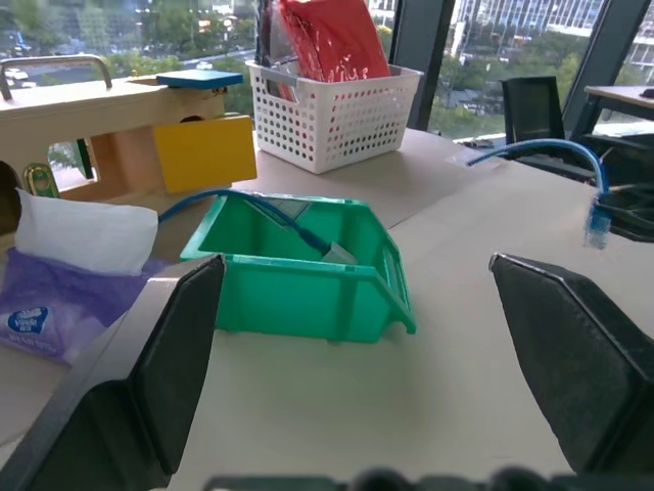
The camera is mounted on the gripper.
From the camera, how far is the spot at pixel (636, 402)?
Somewhere near 6.1 cm.

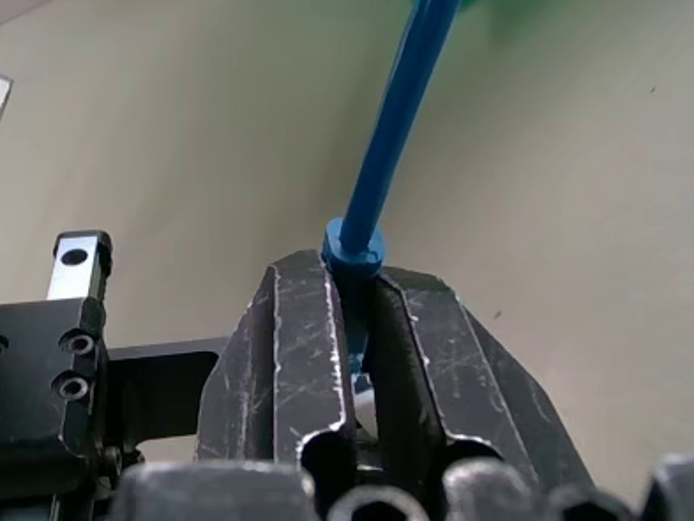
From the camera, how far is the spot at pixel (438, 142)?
Somewhere near 18.8 cm.

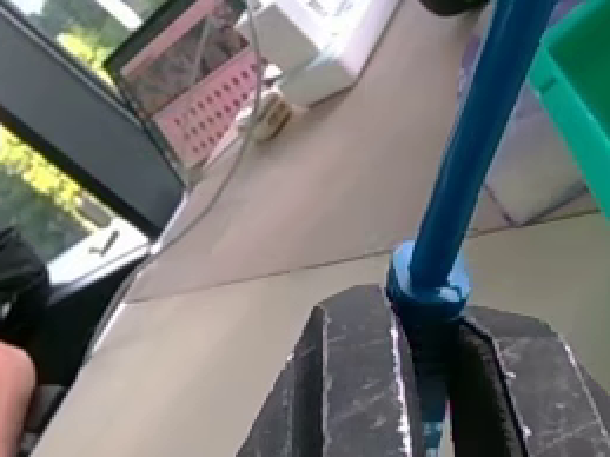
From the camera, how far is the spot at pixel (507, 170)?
Somewhere near 36.4 cm.

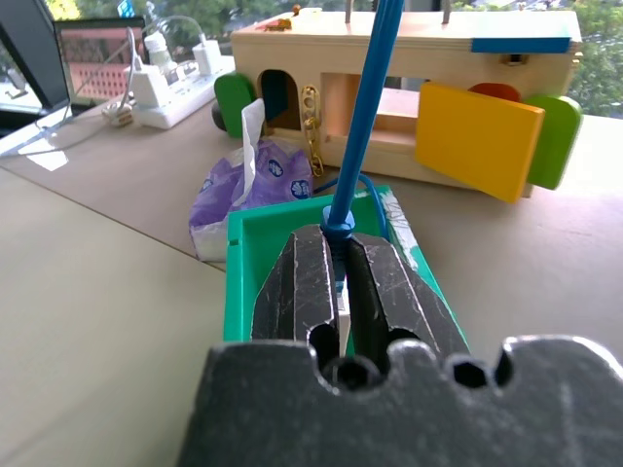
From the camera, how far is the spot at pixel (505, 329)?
Somewhere near 26.4 cm.

